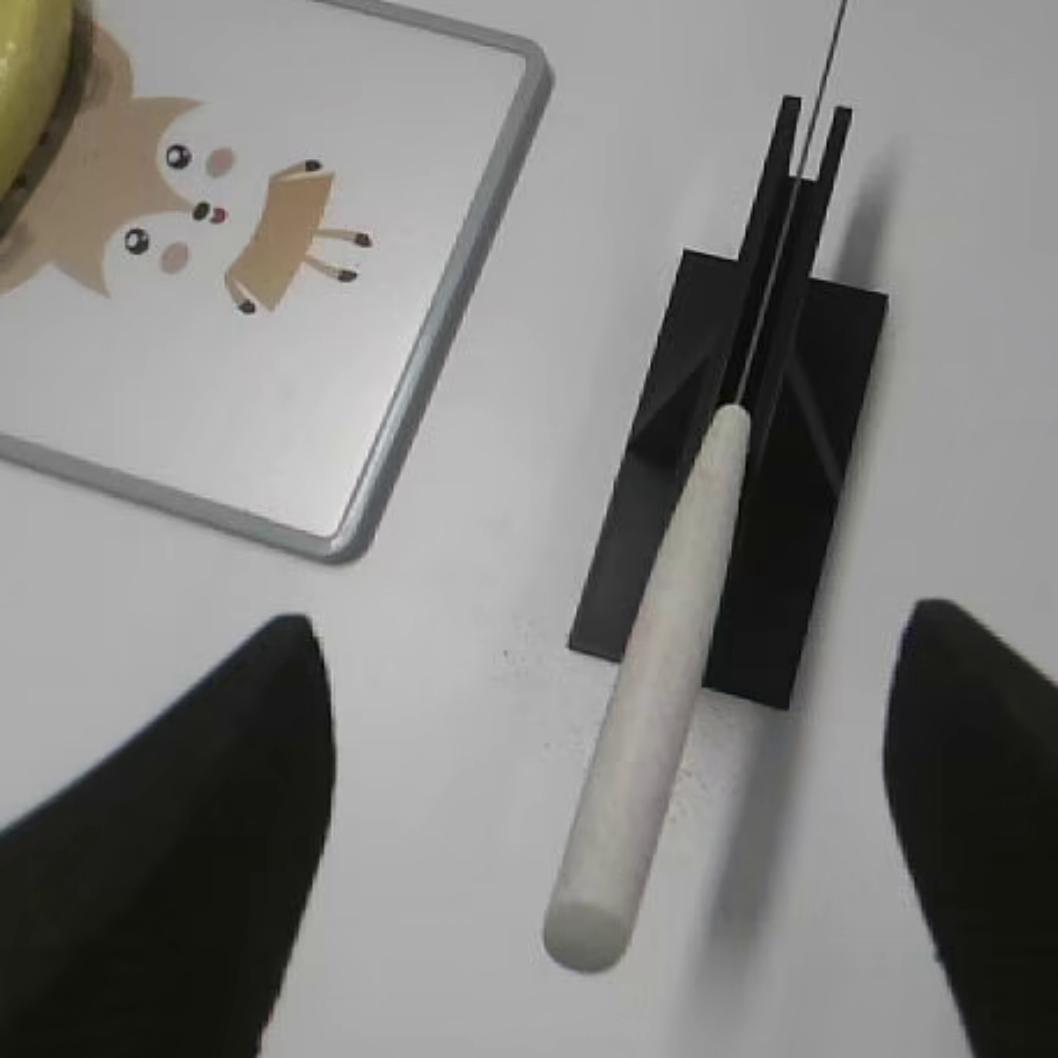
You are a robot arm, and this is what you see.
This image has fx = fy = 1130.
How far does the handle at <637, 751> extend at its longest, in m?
Around 0.129 m.
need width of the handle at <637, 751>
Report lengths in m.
Around 0.018 m.
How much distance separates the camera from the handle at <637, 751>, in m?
Around 0.242 m.
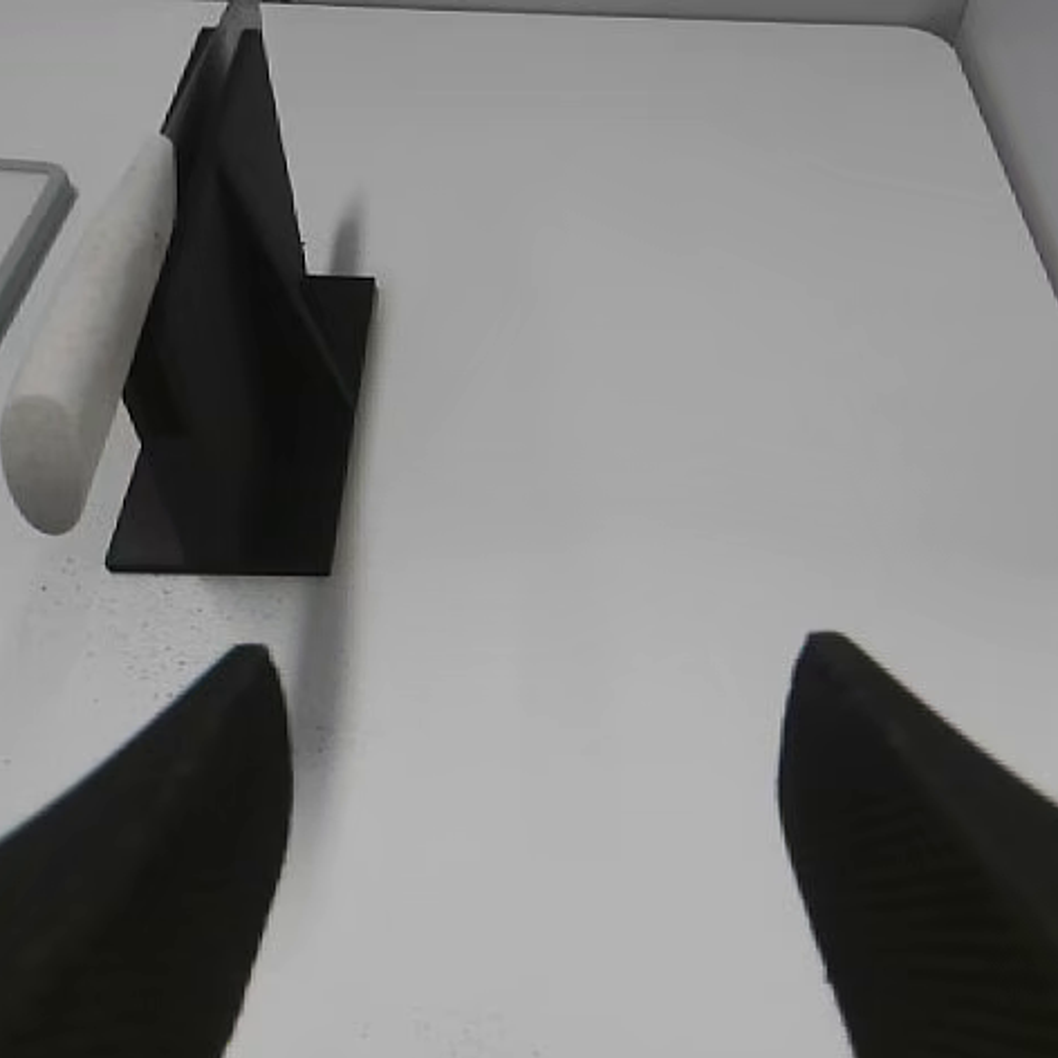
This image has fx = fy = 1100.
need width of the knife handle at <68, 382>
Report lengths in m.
Around 0.023 m.
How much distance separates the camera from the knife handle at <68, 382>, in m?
Around 0.247 m.
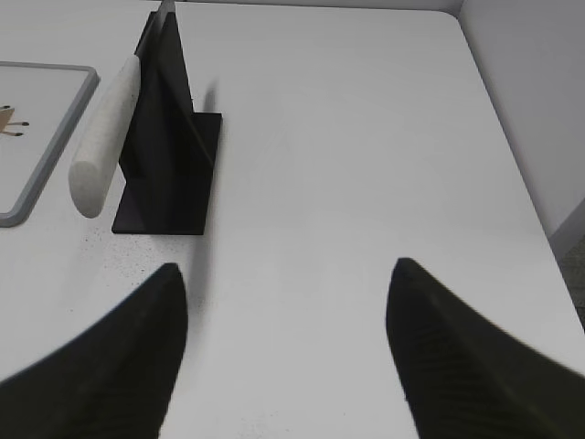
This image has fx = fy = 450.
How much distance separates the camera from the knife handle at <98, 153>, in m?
Around 0.249 m.
